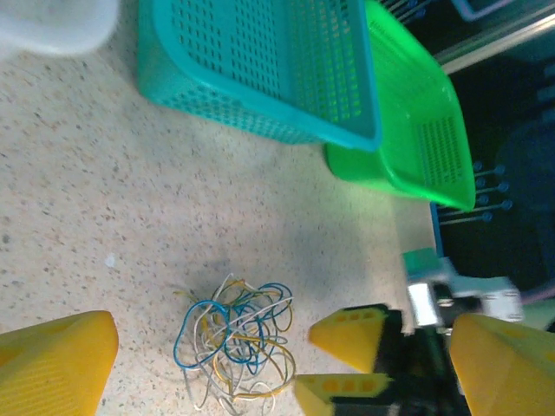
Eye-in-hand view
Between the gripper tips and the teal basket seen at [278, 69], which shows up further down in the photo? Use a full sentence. The gripper tips are further down in the photo.
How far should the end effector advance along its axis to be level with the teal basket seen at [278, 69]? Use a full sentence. The approach-axis offset between the TCP and the teal basket seen at [278, 69] is 38.7 cm.
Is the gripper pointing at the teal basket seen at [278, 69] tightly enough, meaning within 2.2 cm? No.
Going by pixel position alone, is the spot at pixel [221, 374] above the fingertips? No.
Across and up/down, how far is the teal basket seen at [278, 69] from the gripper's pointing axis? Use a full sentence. The alignment correction needed for the teal basket seen at [278, 69] in the gripper's own frame is 0.7 cm left and 3.5 cm up.
